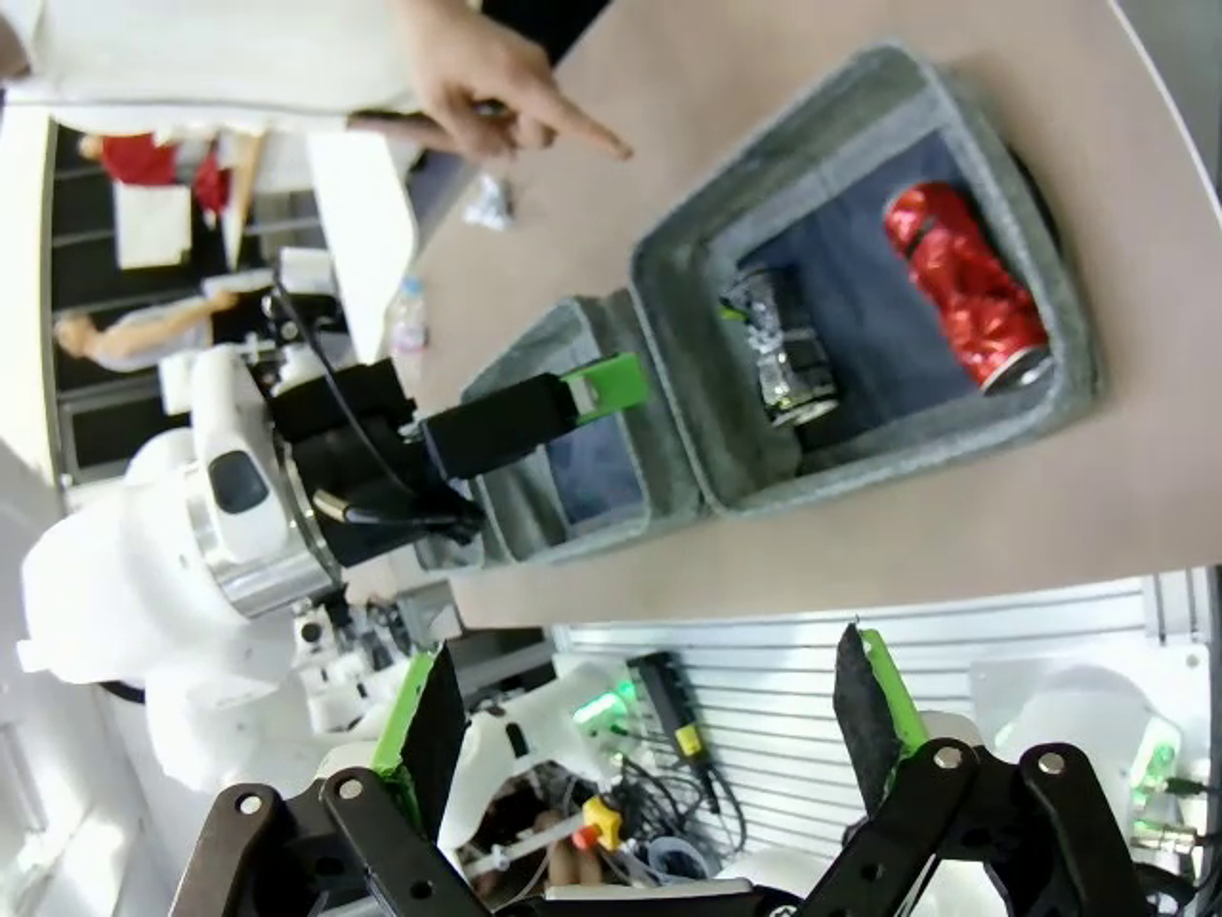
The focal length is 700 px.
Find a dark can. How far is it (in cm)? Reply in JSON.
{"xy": [760, 297], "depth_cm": 47.4}
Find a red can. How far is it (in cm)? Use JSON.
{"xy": [986, 310], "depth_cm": 33.0}
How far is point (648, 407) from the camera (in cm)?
59.9
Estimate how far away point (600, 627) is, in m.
1.106
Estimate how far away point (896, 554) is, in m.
0.477
